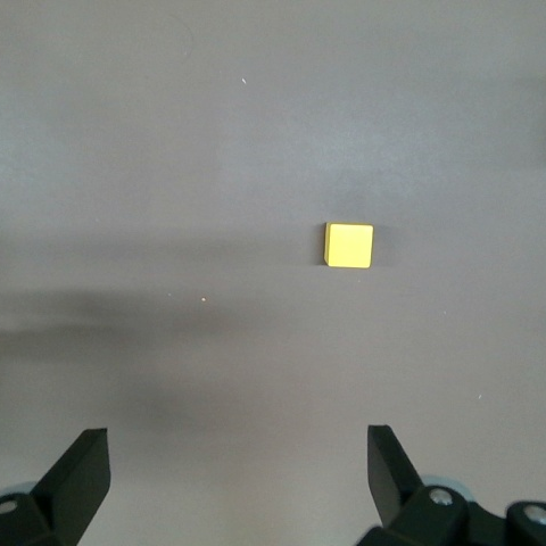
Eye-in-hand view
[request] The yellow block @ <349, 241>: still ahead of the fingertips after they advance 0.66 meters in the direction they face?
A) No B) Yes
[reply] A
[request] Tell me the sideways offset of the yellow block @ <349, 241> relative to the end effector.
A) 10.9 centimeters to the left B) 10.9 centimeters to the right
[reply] B
